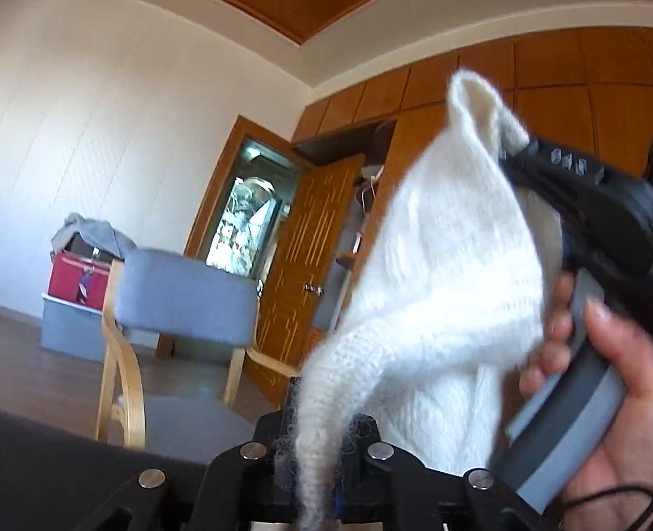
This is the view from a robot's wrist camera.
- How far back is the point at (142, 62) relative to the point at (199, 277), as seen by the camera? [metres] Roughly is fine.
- around 1.1 m
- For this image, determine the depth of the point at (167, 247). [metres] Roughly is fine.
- around 2.3 m
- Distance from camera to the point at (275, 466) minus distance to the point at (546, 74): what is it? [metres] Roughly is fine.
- around -1.0 m
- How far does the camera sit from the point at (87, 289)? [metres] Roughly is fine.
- around 1.6 m
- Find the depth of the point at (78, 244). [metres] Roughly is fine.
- around 1.6 m
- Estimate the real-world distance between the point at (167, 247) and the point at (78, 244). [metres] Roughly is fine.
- around 0.8 m
